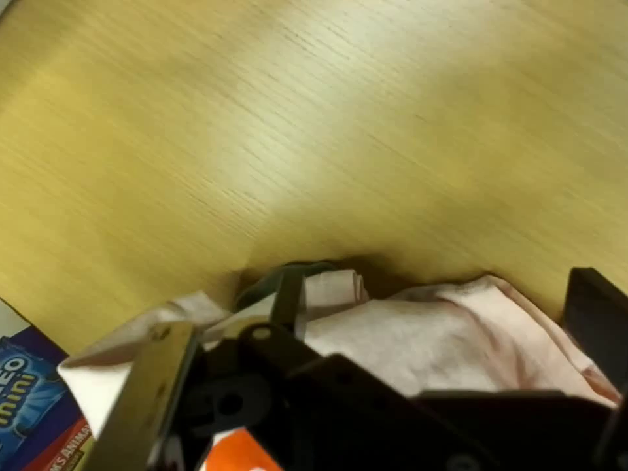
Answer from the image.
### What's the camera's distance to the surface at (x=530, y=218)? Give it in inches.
I'd estimate 9.3 in.

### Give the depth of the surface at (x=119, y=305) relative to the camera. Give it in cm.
Roughly 36.2 cm.

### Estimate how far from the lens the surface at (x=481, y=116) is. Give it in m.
It's about 0.228 m away.

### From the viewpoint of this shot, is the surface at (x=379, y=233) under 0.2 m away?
No.

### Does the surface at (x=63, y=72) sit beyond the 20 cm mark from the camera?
Yes.

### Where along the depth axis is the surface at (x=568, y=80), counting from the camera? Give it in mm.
I'd estimate 209 mm.

